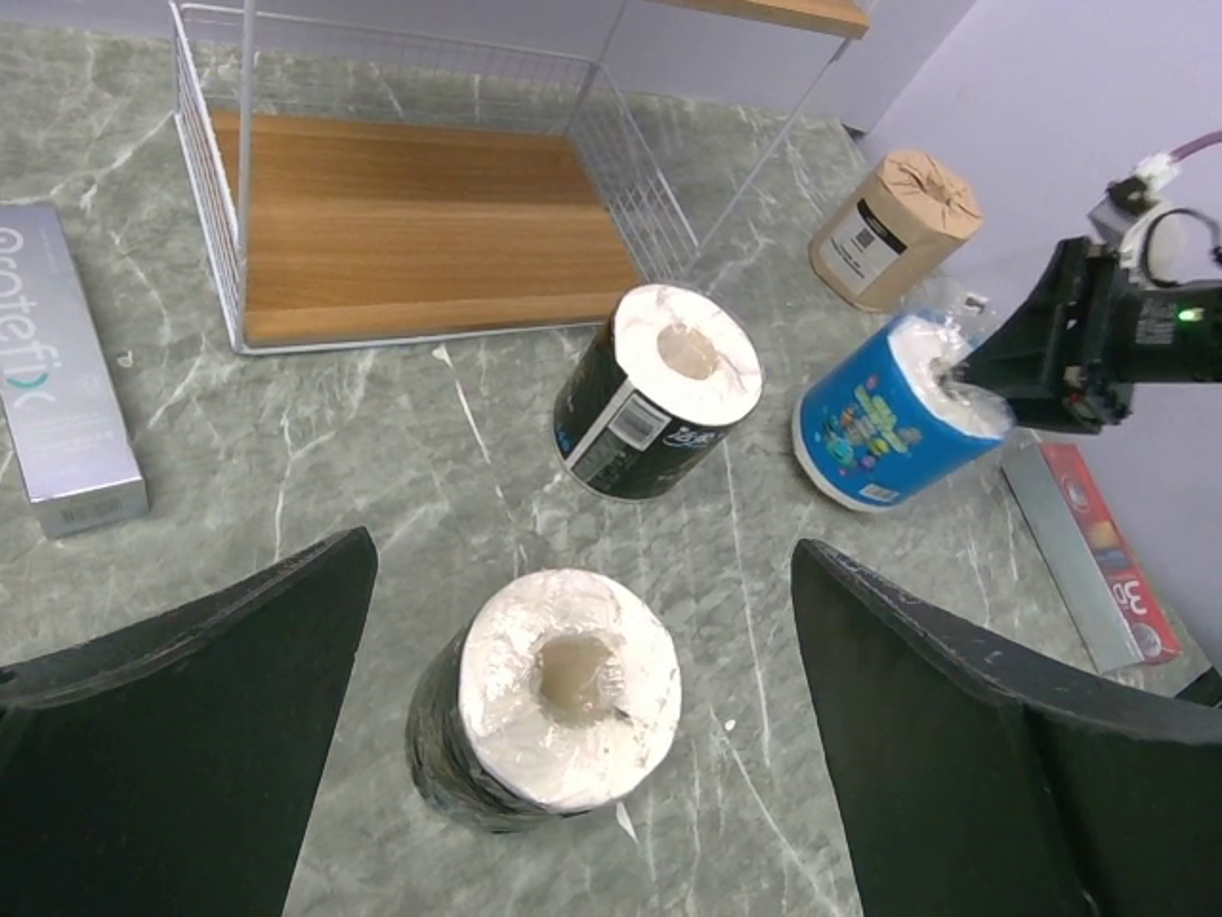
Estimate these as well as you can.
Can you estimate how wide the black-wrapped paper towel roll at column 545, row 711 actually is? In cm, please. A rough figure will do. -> 9cm.
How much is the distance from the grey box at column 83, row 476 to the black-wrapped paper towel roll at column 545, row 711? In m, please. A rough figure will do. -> 0.23m.
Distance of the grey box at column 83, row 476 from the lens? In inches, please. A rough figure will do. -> 13in.
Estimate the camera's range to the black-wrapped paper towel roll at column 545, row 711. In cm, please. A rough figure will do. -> 30cm.
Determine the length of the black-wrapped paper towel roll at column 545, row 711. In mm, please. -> 135mm.
